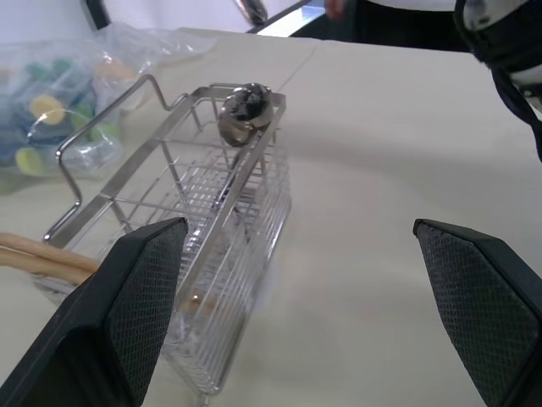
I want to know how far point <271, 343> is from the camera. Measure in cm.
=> 26.1 cm.
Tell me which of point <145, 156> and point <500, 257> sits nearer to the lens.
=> Point <500, 257>.
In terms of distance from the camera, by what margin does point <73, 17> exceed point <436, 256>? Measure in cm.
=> 71.5 cm.
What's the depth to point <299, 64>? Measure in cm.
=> 61.6 cm.
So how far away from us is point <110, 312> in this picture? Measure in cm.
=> 5.8 cm.
